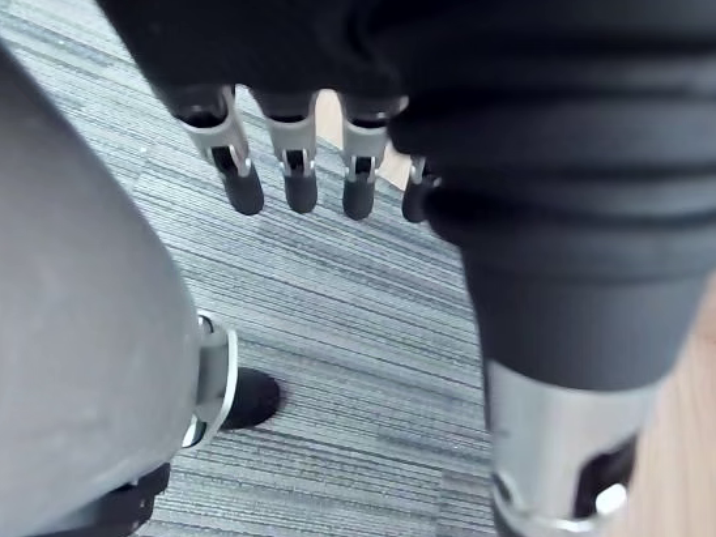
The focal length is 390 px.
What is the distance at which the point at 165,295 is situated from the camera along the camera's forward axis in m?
0.090

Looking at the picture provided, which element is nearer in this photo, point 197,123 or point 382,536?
point 197,123

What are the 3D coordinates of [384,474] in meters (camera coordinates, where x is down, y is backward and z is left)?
(0.247, -0.463, -0.032)

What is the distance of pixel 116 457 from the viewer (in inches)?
3.31

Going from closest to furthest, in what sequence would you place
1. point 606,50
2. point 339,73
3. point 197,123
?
point 606,50, point 339,73, point 197,123

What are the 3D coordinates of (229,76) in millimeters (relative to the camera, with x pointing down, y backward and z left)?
(-36, -75, 24)

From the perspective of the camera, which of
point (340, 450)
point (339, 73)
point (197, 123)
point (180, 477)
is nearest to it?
point (339, 73)

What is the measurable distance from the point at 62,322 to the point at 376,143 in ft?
0.310

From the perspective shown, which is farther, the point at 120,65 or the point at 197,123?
the point at 120,65

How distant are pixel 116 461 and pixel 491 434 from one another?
0.260 feet

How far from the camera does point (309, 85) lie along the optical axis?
2.90 inches

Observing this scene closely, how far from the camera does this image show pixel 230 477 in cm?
40.6

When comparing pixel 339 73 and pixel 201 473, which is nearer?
pixel 339 73

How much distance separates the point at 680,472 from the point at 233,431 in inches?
23.64

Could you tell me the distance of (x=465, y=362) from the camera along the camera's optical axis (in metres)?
0.551

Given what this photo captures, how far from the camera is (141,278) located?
79 millimetres

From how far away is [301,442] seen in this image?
44.2 centimetres

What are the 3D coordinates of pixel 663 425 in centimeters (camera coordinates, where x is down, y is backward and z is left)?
(22.2, -54.9, -43.1)

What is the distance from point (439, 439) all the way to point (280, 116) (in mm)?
478

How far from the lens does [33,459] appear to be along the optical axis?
0.201 ft

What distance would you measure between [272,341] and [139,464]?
1.228 feet

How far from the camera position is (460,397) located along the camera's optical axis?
53.0cm

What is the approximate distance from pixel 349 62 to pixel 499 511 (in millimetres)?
87
